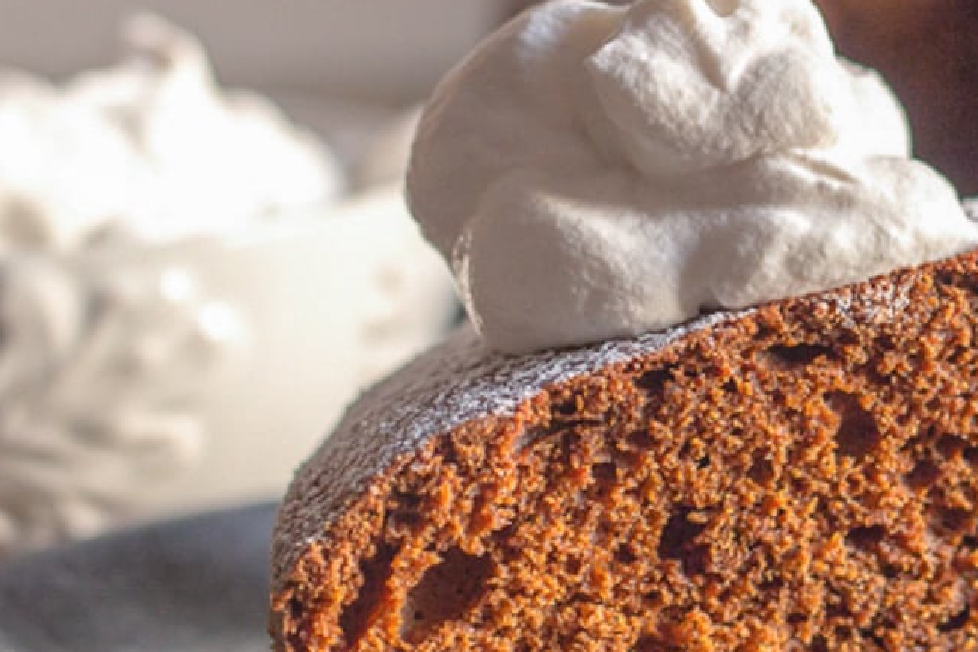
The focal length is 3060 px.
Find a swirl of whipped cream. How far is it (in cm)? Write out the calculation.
Pixel: (669, 162)
Edges: (406, 183), (904, 142)
Apparent size = sqrt((904 - 406)^2 + (183 - 142)^2) = 500 px
True size ≈ 5.3 cm
Depth = focal length * true size / apparent size = 3060 * 5.3 / 500 = 32.4 cm
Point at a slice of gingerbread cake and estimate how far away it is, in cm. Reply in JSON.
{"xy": [765, 450], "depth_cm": 32.2}
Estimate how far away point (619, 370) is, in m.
0.31
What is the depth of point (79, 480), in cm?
41.1
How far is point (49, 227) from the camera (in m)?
0.41
